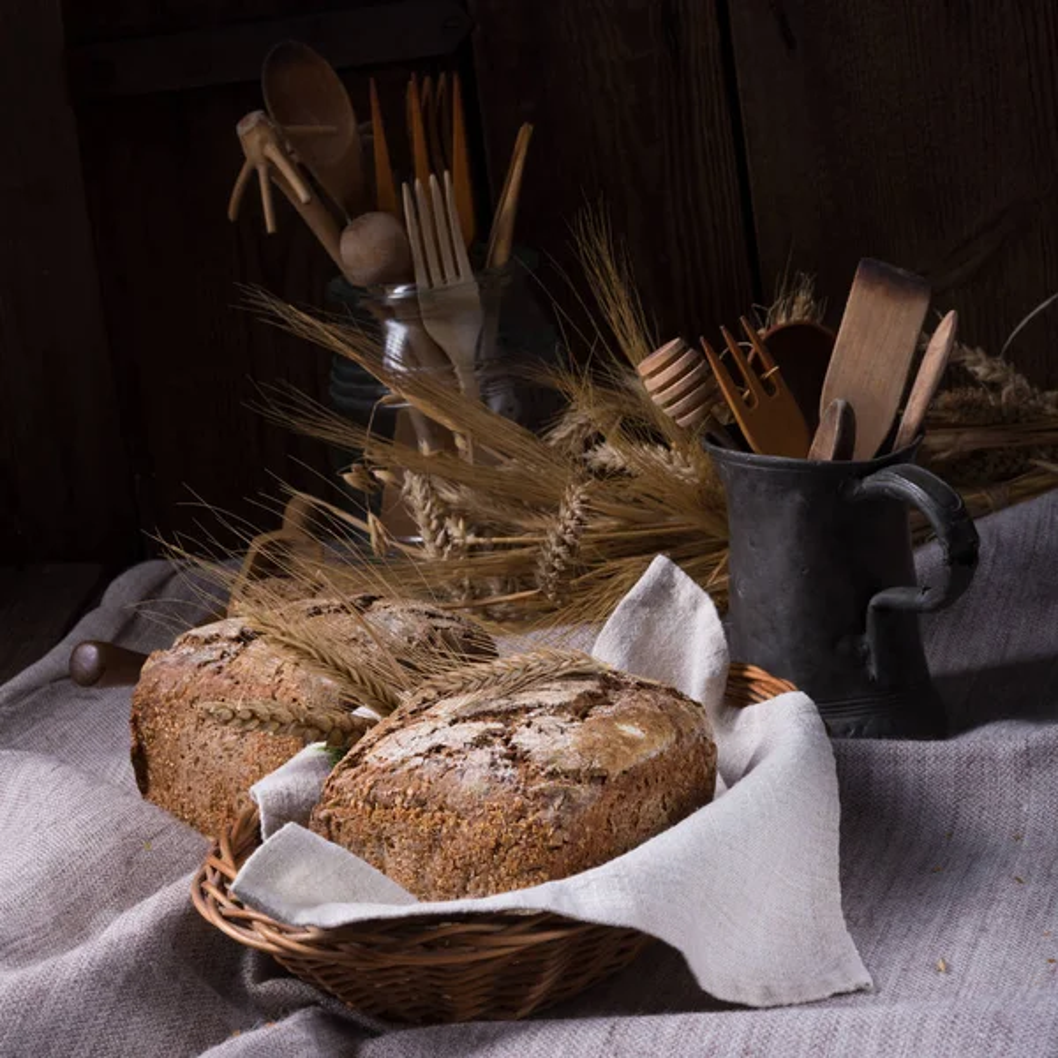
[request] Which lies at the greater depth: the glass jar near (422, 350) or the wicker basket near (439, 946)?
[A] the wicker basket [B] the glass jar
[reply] [B]
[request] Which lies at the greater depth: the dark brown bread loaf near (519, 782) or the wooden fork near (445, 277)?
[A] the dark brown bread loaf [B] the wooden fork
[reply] [B]
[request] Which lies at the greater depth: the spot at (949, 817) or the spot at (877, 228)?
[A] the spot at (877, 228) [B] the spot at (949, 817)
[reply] [A]
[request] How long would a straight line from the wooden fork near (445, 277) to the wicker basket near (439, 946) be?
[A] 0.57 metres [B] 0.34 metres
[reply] [A]
